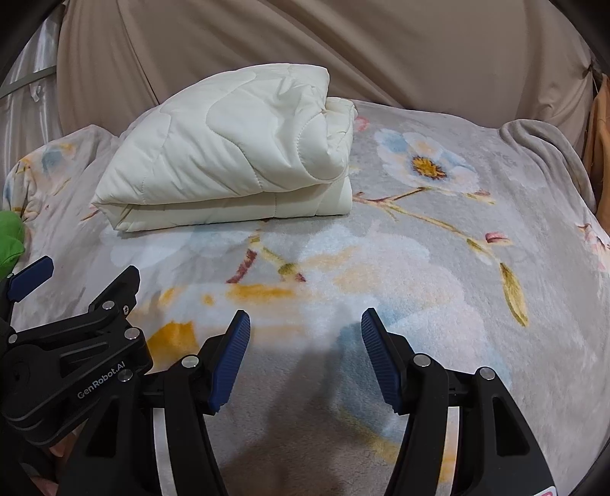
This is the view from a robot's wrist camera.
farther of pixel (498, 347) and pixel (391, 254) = pixel (391, 254)
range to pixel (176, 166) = 15.2 centimetres
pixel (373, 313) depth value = 11.3 centimetres
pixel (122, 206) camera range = 17.6 centimetres
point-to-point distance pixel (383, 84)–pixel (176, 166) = 45.8 centimetres
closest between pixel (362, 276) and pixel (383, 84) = pixel (362, 276)
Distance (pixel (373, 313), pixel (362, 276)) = 5.4 centimetres
